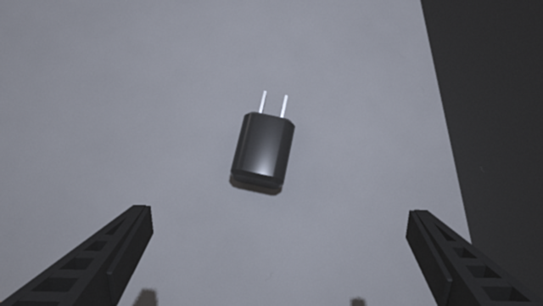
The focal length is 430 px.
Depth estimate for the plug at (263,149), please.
about 23.7 cm
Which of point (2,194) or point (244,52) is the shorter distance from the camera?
point (2,194)
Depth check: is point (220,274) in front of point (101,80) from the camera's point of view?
yes
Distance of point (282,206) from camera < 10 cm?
no
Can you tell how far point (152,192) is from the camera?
about 24.4 cm
